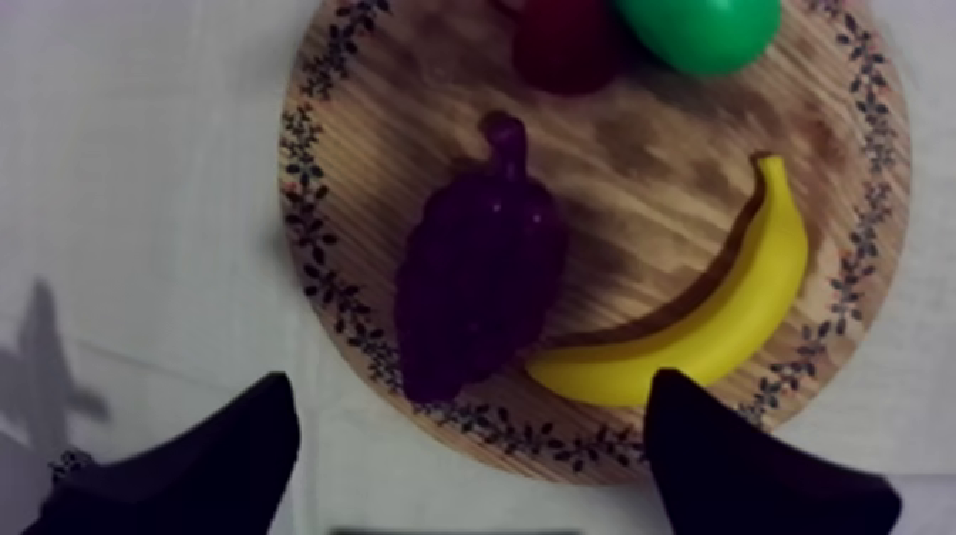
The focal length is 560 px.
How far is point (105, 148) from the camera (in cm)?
26.9
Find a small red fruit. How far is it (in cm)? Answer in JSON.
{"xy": [568, 44], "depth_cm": 19.4}
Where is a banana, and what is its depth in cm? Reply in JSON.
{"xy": [710, 313], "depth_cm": 22.1}
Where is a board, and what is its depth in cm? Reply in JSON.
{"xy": [642, 155], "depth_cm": 23.5}
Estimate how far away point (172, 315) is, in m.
0.286
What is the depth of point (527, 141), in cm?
22.8
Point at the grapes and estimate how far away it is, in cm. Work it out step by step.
Location: (477, 278)
Edges: (410, 234), (554, 301)
Size in the image = sqrt((554 - 410)^2 + (301 - 234)^2) = 159 px
Physical size: about 6.2 cm
Distance from the camera = focal length * physical size / size in the image = 560 * 6.2 / 159 = 21.8 cm
